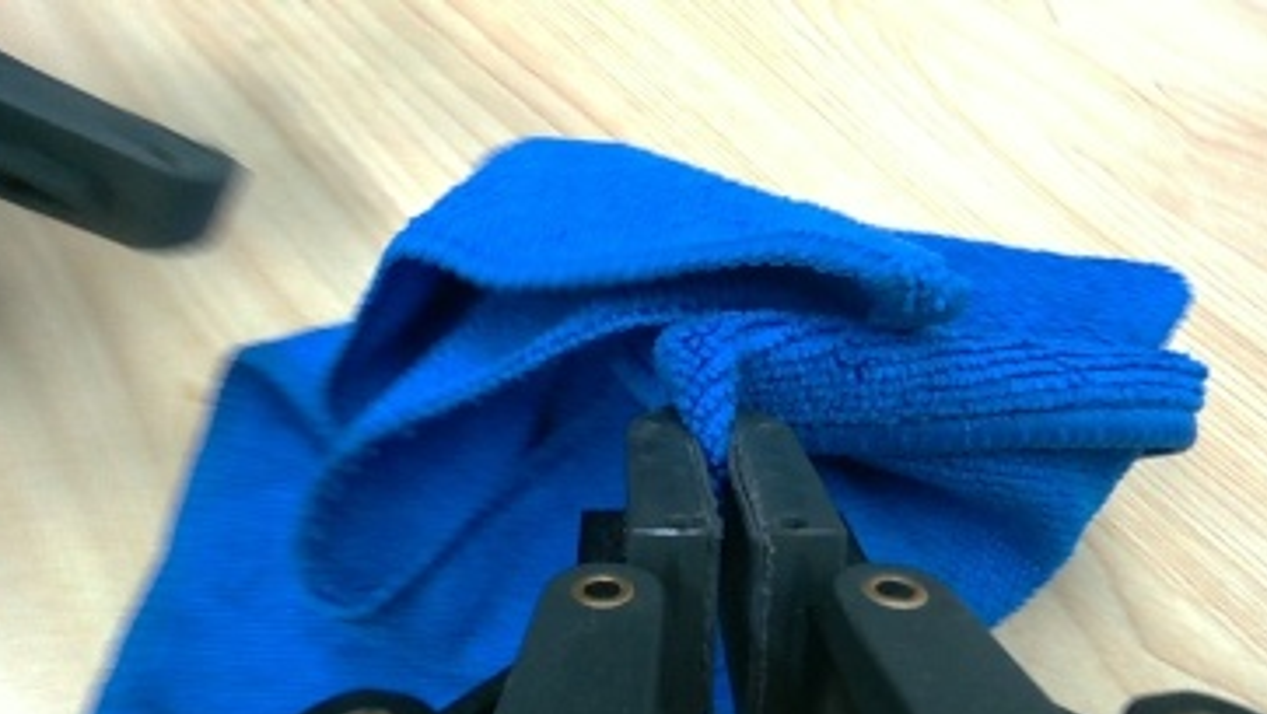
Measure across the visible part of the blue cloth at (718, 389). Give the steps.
Physical size ≈ 19.6 cm
Edges: (185, 503), (1184, 291)
Size in the image = √((1184 - 185)² + (503 - 291)²) = 1021 px
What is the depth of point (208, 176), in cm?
12.5
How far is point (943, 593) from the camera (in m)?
0.07
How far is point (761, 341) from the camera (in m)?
0.10
